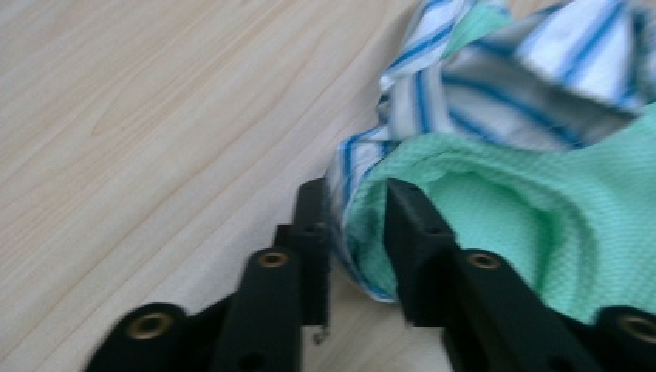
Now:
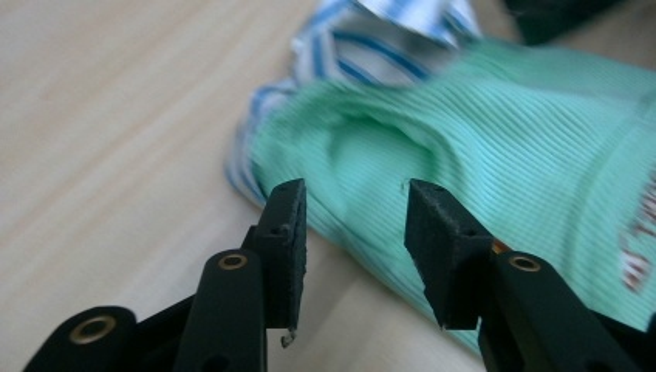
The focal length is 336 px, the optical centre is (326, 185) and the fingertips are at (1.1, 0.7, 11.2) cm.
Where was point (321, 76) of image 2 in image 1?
[425, 129]
